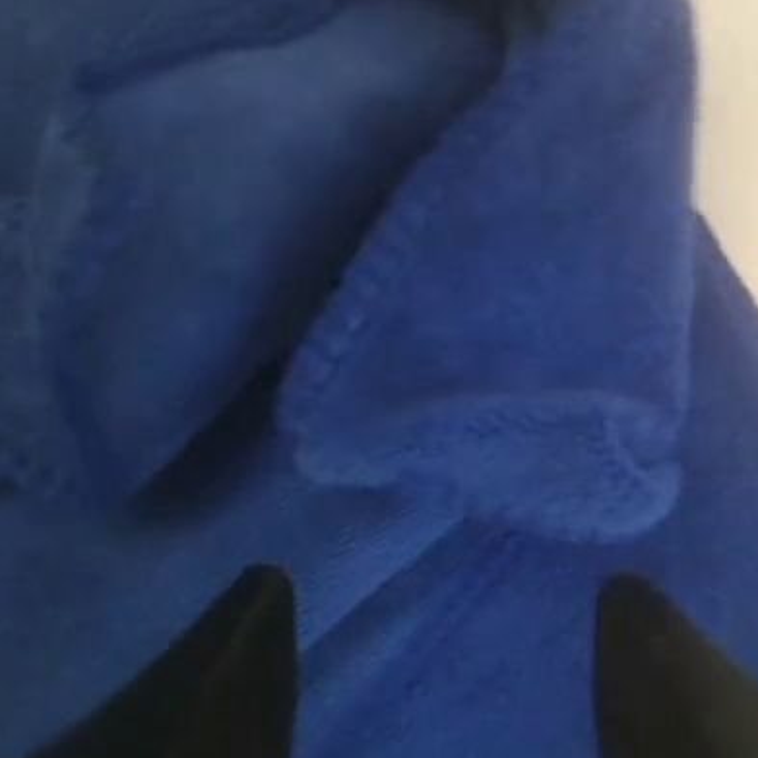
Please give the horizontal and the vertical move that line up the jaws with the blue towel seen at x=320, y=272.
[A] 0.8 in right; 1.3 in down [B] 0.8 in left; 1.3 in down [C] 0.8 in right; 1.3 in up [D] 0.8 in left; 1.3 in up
[D] 0.8 in left; 1.3 in up
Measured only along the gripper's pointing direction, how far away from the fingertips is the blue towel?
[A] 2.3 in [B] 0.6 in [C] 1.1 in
[A] 2.3 in
